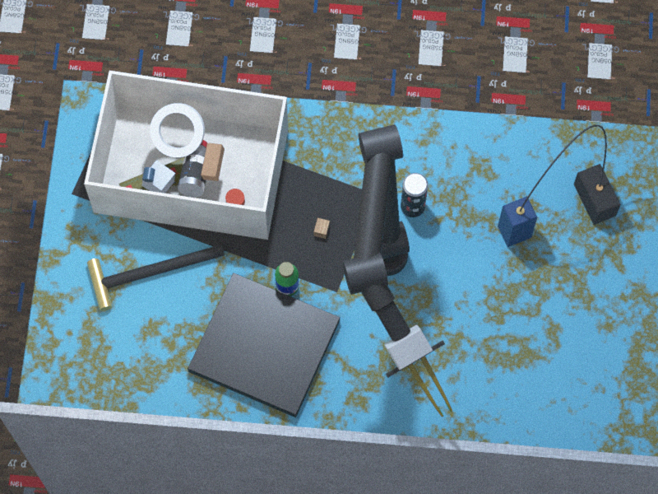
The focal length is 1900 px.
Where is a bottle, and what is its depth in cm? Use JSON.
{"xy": [193, 173], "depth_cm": 398.4}
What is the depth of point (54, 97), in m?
4.847
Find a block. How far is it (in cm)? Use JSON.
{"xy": [322, 228], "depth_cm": 403.9}
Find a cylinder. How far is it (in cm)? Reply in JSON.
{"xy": [148, 174], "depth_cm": 397.3}
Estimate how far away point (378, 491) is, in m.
4.175
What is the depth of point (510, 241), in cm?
402.1
